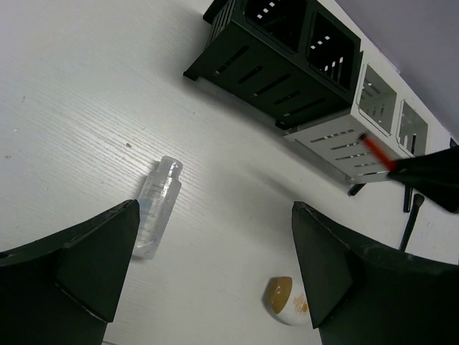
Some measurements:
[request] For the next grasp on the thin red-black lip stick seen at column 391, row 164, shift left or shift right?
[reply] right
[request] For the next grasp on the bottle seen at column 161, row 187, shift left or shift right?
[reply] left
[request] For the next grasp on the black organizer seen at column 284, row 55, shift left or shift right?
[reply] right
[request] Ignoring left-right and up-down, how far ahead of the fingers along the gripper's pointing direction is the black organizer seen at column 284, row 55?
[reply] 21.3 centimeters
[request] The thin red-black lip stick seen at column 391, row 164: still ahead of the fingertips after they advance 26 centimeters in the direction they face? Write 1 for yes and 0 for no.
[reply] 0
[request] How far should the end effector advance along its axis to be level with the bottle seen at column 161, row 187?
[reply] 10.8 centimeters
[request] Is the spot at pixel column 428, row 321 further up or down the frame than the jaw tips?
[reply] down
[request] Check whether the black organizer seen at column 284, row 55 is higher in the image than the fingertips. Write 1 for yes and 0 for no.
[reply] 1
